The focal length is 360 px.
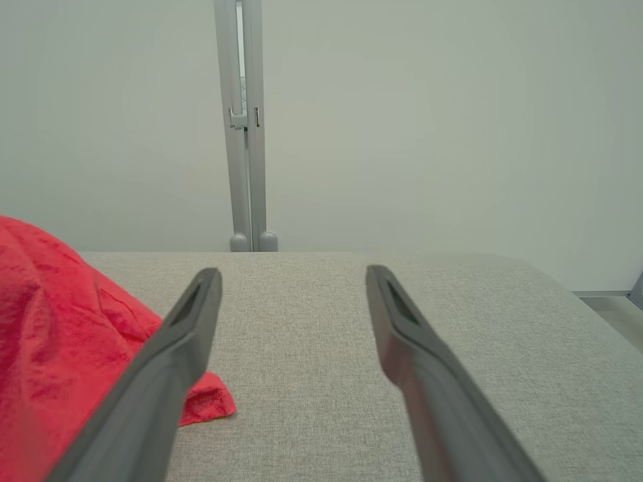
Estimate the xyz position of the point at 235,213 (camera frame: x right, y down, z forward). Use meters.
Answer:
(-0.173, -0.056, 0.719)

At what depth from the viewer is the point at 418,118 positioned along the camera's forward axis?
0.677 m

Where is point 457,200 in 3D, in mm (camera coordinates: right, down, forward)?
(270, -82, 761)

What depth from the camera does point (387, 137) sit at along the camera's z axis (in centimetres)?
68.7

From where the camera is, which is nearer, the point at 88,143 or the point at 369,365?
the point at 369,365

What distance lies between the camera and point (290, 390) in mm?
269

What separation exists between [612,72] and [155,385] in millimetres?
874

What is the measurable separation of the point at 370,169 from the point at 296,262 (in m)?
0.347

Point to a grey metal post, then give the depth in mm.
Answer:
(237, 117), 638 mm

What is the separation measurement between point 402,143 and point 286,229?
27.7cm

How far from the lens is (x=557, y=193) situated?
30.64 inches

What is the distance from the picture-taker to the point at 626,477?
242 millimetres

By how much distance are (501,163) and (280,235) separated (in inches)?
17.74

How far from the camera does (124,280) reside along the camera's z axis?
1.211ft

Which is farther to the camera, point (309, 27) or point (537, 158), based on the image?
point (537, 158)

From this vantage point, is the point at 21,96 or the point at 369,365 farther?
the point at 21,96

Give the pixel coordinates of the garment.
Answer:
(8,331)

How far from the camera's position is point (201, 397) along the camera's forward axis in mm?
239

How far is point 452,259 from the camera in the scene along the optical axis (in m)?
0.469
